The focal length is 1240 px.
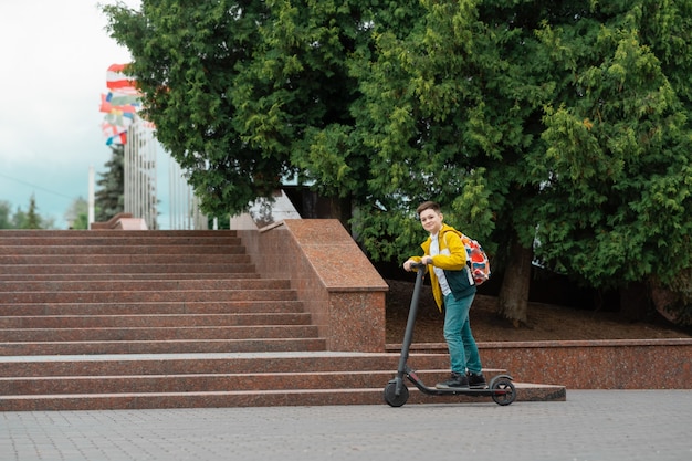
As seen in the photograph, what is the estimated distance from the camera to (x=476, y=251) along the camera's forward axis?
11.1m

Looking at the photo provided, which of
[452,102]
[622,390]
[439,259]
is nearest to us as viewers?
[439,259]

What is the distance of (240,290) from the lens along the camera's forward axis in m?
16.2

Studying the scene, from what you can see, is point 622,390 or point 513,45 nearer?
point 622,390

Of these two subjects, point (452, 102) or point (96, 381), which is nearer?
point (96, 381)

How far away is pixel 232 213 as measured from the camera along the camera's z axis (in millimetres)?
19469

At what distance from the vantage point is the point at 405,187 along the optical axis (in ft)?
56.5

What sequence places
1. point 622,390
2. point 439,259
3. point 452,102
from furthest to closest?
point 452,102 > point 622,390 > point 439,259

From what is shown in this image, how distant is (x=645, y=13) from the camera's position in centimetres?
1669

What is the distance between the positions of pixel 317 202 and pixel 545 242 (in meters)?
6.02

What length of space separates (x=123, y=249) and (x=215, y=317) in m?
4.74

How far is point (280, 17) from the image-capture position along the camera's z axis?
59.0 ft

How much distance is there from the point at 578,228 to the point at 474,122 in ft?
7.35

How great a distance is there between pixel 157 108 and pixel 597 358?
8411 millimetres

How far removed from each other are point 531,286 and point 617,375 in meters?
8.12

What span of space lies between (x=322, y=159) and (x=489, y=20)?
10.2 ft

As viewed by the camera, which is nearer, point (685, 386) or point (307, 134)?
point (685, 386)

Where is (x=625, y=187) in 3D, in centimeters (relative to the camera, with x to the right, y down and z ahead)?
(374, -58, 1662)

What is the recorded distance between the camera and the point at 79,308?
1533 cm

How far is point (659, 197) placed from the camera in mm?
16219

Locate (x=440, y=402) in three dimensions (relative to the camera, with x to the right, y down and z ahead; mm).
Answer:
(892, 1628, 11727)

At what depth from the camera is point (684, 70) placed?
17266 millimetres

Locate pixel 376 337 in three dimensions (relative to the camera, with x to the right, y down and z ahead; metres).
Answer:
(0.33, 1.18, 13.63)
